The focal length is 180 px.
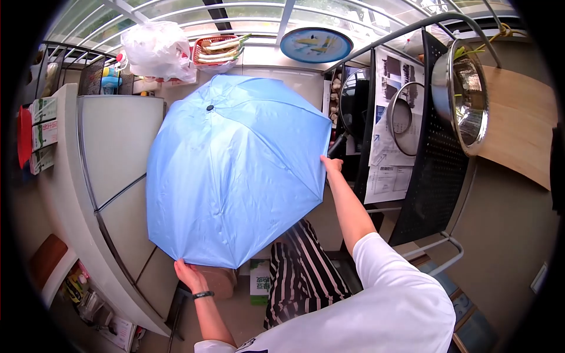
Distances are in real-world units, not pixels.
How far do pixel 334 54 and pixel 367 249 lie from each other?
3.156 ft

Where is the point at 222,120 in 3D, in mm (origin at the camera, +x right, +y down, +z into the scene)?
(-202, -153, 523)

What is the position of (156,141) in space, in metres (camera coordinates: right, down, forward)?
(-0.483, -0.104, 0.534)

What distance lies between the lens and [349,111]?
72.4 centimetres

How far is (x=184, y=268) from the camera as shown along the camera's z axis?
0.380 m

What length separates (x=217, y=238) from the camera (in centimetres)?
46.3

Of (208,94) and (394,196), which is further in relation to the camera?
(394,196)

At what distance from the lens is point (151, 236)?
471 millimetres

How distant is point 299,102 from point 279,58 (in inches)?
17.30

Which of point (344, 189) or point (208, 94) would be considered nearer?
point (344, 189)

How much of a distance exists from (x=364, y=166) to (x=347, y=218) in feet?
0.725

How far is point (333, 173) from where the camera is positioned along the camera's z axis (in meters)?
0.560

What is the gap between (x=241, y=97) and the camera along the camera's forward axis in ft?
1.889

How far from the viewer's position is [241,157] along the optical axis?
51.2cm

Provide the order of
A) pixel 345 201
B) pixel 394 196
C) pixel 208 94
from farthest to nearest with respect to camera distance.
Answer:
pixel 394 196
pixel 208 94
pixel 345 201

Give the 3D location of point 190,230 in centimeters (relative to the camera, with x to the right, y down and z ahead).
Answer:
(-27.8, 17.2, 44.1)

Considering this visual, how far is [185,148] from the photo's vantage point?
0.482 meters

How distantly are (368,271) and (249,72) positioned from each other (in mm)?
1813

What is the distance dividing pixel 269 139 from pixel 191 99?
1.180ft

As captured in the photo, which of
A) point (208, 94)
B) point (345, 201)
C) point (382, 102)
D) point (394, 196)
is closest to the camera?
point (345, 201)

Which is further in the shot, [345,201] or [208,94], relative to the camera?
[208,94]

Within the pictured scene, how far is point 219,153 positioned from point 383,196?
23.96 inches

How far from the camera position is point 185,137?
0.491m
